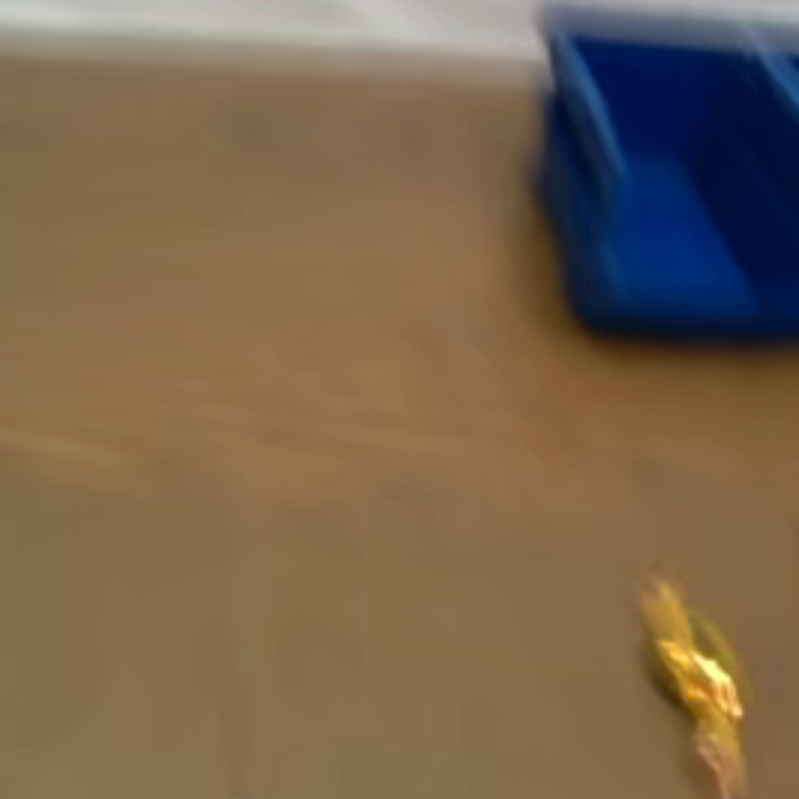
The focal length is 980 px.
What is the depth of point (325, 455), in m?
0.342
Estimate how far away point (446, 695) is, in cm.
26.8
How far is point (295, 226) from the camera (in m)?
0.463
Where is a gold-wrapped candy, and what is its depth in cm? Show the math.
Pixel: (689, 644)
Endpoints: (655, 578), (744, 759)
Size in the image = sqrt((744 - 655)**2 + (759 - 578)**2) = 202 px
True size ~ 5.7 cm
Distance from the camera = focal length * true size / size in the image = 980 * 5.7 / 202 = 27.7 cm
